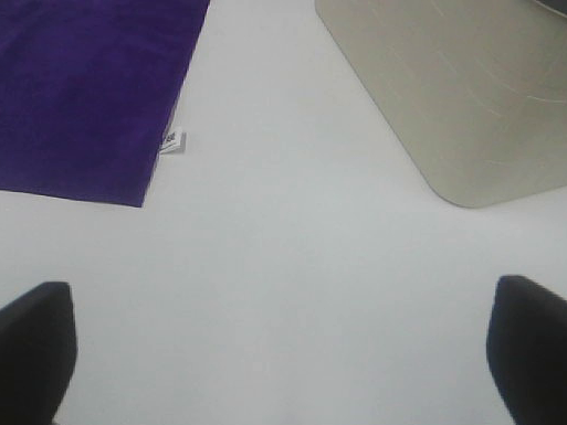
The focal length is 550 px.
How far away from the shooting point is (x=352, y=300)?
37.3 cm

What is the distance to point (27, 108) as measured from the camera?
1.412 ft

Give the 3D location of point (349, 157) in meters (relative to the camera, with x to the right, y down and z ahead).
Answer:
(0.054, -0.045, 0.444)

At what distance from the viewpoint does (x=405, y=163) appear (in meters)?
0.447

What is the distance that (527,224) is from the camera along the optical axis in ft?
1.395

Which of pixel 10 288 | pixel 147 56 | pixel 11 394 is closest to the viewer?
pixel 11 394

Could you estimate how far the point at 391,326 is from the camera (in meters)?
0.366

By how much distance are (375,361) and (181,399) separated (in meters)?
0.118

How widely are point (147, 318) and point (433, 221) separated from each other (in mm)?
217

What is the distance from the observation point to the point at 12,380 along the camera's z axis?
0.097 meters

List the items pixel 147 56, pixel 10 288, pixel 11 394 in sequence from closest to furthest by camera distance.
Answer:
pixel 11 394
pixel 10 288
pixel 147 56

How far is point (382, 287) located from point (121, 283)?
174mm

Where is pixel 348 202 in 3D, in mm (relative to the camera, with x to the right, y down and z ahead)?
(49, -8, 419)

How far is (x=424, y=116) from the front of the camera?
41.2 centimetres

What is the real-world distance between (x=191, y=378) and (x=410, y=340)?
13.9 cm

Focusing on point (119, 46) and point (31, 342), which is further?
point (119, 46)

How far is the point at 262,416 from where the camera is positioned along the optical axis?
32.5cm

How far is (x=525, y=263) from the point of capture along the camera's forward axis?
40.6 centimetres

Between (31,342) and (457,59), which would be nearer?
(31,342)

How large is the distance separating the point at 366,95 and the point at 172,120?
0.564ft

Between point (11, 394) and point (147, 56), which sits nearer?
point (11, 394)

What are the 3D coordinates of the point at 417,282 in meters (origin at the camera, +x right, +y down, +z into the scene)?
(0.092, 0.048, 0.386)

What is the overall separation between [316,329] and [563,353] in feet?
0.881
